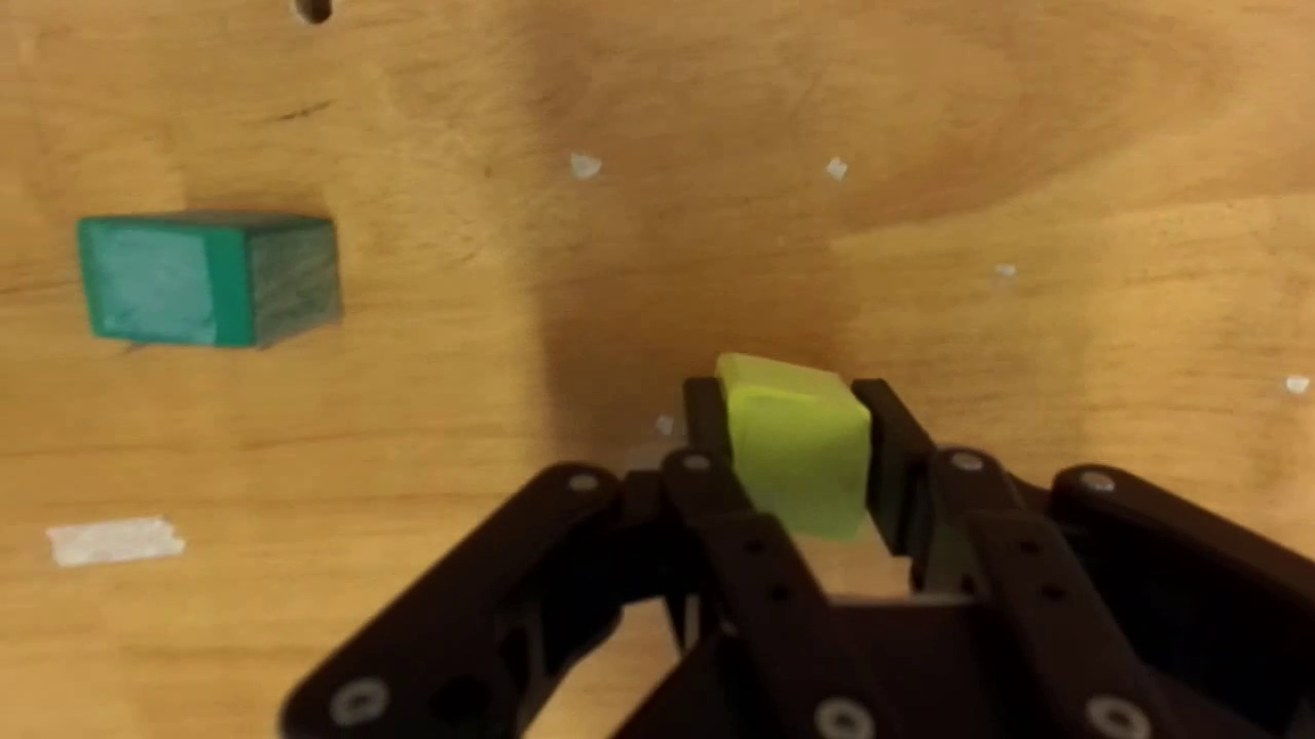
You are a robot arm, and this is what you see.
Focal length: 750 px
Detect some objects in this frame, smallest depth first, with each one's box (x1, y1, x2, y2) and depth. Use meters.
green block: [717, 354, 871, 540]; 0.151 m
green block: [78, 211, 341, 347]; 0.162 m
white tape piece: [570, 153, 603, 181]; 0.191 m
white tape piece: [46, 517, 186, 568]; 0.226 m

